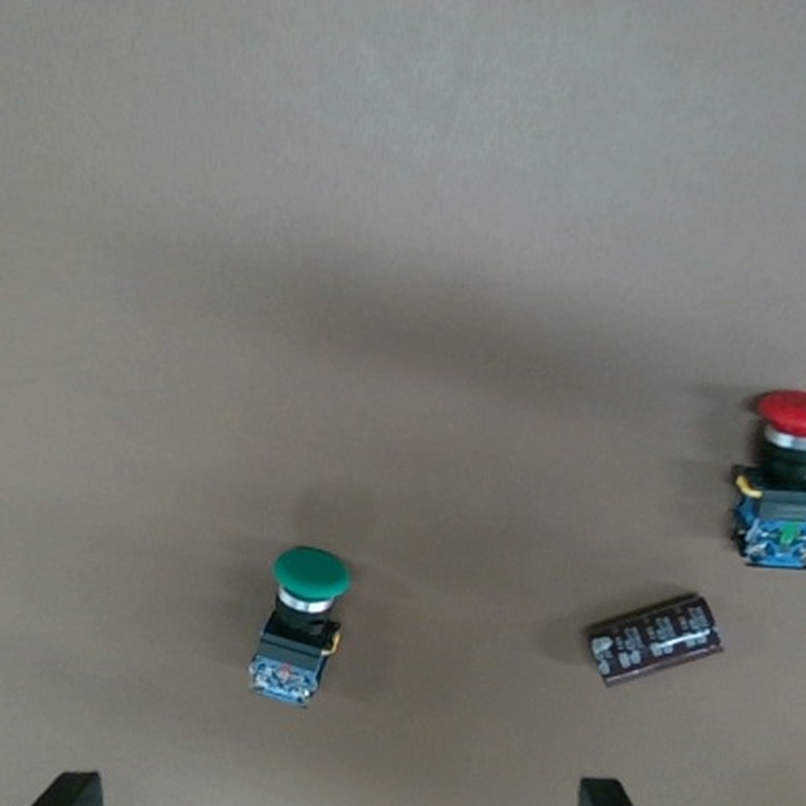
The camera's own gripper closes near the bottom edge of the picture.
Prompt: Fingertips to the green button at (316, 575), what's the distance?
Response: About 24.0 cm

Prompt: Going 9 cm along the direction the fingers point: short of the small red-capped push button at (802, 416) still?
Response: Yes

Prompt: I need to line up with the small red-capped push button at (802, 416). How far sideways?
Response: Right: 18.8 cm

Prompt: Up or down, and how much, to bring the fingers in line with the small red-capped push button at (802, 416) in the wrist camera picture?
Response: Up: 7.6 cm

